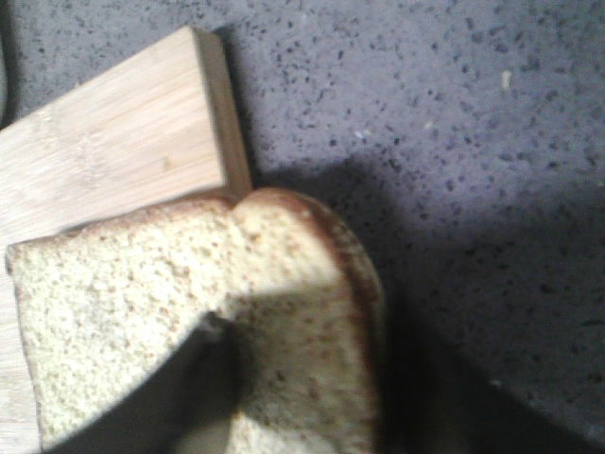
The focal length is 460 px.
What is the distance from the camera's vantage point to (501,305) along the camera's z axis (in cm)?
12.7

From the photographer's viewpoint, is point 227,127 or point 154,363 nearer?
point 154,363

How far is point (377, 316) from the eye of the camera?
0.366 feet

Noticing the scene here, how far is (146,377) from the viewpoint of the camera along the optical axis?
3.90 inches

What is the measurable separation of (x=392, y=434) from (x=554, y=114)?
0.09 meters

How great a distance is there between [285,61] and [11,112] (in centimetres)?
15.0

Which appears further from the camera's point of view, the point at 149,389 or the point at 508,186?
the point at 508,186

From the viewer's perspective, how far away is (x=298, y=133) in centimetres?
15.3

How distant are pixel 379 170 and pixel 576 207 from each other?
0.05 metres

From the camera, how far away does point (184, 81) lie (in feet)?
0.50

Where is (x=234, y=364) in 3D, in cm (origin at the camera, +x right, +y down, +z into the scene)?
(-1.9, 3.8, 12.1)

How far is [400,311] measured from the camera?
0.455ft

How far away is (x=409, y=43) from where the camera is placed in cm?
13.4

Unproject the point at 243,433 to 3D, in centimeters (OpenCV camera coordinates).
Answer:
(-1.7, 5.8, 12.4)

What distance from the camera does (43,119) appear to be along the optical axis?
18.7 centimetres

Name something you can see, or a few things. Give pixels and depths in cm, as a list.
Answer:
- bread [143, 285]: 14.3 cm

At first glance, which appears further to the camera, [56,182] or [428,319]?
[56,182]
